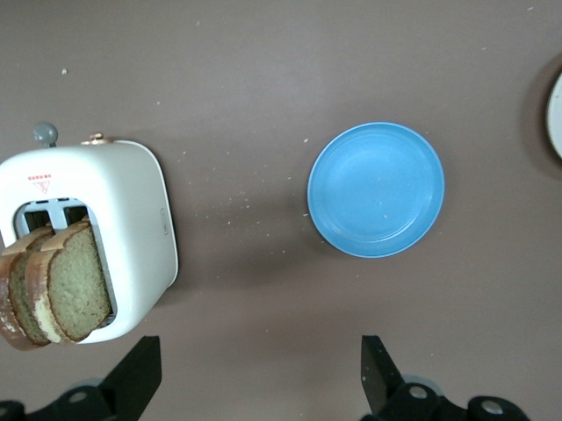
Q1. To move the blue plate @ (378, 180) toward the middle of the image, do I slide it right or left?
A1. Left

Q2. If the toaster slid straight away from the gripper, which way would it move across this image, left or right?
A2. Left

Q3. Which edge of the image, left or right, is the toaster closer to than the gripper is?
A3. Left

